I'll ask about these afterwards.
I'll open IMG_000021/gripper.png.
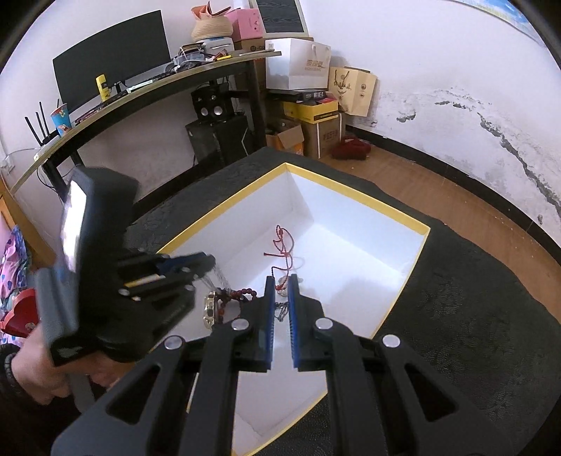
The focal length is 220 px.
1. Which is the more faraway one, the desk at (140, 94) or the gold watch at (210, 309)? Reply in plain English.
Of the desk at (140, 94) and the gold watch at (210, 309), the one farther from the camera is the desk.
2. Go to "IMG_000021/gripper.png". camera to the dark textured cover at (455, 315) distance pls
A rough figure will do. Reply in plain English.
The distance between the lens and the dark textured cover at (455, 315) is 226 mm.
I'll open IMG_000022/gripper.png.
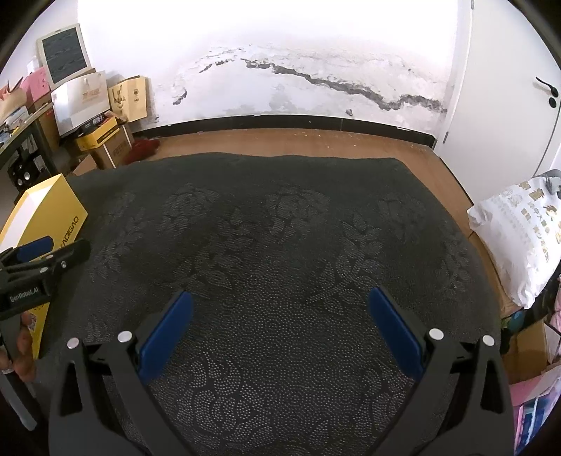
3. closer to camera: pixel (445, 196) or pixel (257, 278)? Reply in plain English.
In the depth comparison of pixel (445, 196) and pixel (257, 278), the closer one is pixel (257, 278).
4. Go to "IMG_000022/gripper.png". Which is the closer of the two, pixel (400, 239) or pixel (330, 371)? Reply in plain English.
Comparing how far pixel (400, 239) and pixel (330, 371) are from the camera, the nearer is pixel (330, 371).
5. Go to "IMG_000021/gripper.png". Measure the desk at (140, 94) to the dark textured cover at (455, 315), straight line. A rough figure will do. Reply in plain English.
Taking depth into account, the desk at (140, 94) and the dark textured cover at (455, 315) are 949 mm apart.
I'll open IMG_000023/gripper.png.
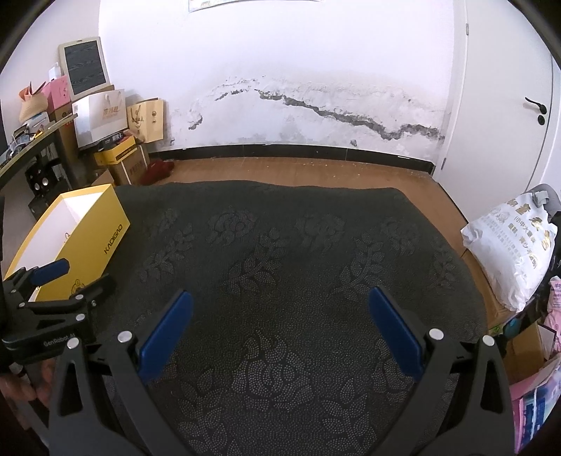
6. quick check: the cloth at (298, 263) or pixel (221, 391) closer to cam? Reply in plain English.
The cloth at (298, 263) and pixel (221, 391) differ in depth, and the closer of them is pixel (221, 391).
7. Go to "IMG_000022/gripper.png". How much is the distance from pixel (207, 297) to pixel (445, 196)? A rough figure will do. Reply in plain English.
The actual distance between pixel (207, 297) and pixel (445, 196) is close to 1355 mm.
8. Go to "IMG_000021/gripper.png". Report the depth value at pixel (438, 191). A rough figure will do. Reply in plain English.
The range from the camera to pixel (438, 191) is 1076 mm.
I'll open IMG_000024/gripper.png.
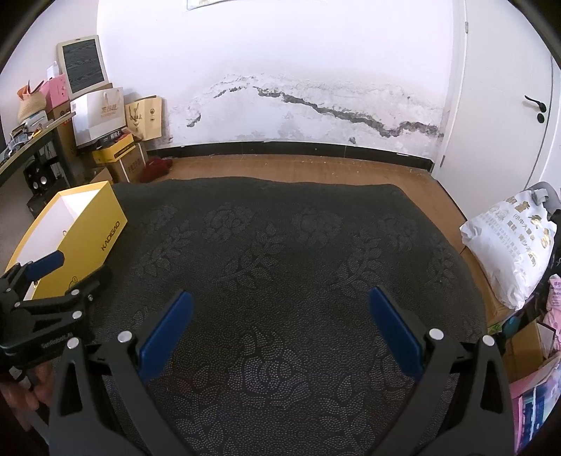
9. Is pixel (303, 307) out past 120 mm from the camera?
yes
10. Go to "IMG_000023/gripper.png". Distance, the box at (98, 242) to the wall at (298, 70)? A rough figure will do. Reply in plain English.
Straight-line distance, the box at (98, 242) to the wall at (298, 70): 1478 mm.
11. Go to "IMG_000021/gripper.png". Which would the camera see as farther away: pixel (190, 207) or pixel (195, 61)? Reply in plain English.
Of the two, pixel (190, 207) and pixel (195, 61), the farther is pixel (195, 61).
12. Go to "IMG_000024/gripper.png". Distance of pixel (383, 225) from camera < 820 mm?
yes
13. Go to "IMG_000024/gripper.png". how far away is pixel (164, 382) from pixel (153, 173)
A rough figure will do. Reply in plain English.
A string stretched from pixel (153, 173) to pixel (164, 382) would measure 1588 mm.
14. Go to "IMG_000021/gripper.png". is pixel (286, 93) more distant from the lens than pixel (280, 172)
yes
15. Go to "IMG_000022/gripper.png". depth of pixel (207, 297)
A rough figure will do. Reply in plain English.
The camera sees pixel (207, 297) at a depth of 212 mm.
